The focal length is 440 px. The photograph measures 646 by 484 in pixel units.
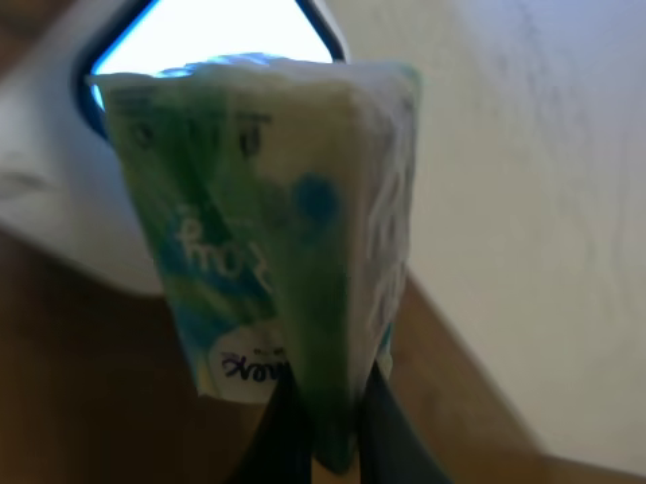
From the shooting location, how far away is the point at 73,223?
0.583 ft

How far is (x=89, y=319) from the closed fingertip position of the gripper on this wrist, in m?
0.130

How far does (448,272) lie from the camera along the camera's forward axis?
35.8 cm

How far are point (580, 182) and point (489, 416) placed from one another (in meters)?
0.382

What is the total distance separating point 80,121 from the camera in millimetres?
181

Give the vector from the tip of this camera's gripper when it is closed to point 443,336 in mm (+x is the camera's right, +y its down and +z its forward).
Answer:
(121, 60, 342)

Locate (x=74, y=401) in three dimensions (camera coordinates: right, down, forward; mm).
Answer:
(-101, 65, 175)

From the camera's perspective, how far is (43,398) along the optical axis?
0.548 ft

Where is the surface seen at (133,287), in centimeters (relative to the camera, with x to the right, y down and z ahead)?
(-8.5, 2.0, 19.7)

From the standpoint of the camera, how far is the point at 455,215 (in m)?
0.297

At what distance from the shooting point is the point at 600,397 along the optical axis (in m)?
0.448

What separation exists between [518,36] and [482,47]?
0.015m

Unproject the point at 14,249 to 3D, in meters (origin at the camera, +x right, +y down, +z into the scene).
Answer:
(-0.115, 0.003, 0.161)

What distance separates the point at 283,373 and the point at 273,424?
0.069ft

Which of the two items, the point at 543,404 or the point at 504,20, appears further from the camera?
the point at 543,404

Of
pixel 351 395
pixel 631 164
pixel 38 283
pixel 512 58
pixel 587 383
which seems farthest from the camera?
pixel 587 383

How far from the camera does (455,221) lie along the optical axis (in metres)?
0.301

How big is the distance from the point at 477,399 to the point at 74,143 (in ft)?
1.571

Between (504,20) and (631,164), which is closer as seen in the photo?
(504,20)

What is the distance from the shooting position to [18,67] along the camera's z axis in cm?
16.5

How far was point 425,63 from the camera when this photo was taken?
8.29 inches

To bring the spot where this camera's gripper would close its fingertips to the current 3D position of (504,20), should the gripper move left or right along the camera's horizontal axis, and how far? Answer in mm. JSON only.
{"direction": "right", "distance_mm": 77}

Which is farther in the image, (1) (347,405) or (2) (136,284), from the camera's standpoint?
(2) (136,284)

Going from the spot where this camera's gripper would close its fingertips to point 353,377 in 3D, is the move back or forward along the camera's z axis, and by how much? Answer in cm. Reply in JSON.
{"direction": "back", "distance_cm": 1.8}

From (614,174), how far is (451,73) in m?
0.102

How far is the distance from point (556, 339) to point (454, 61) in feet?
0.955

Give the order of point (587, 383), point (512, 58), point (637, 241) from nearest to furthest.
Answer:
point (512, 58) → point (637, 241) → point (587, 383)
